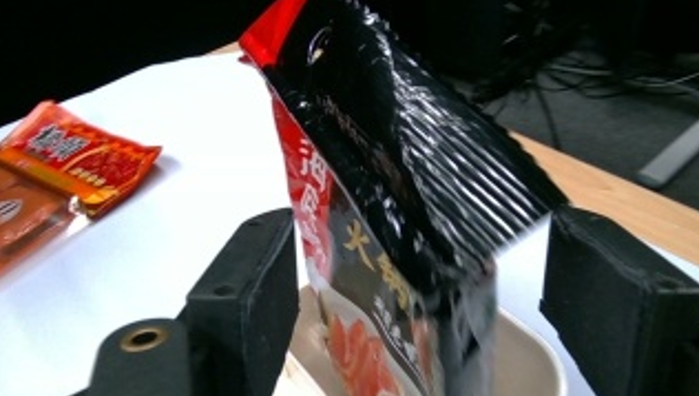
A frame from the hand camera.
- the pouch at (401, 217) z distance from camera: 3.9 in
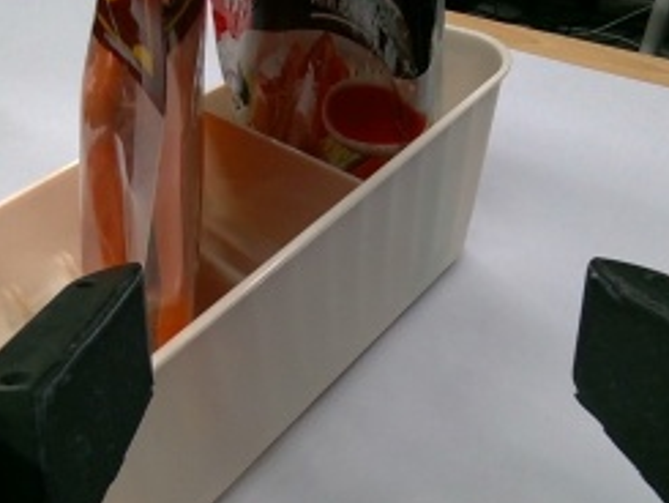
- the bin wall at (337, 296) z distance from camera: 7.1 in
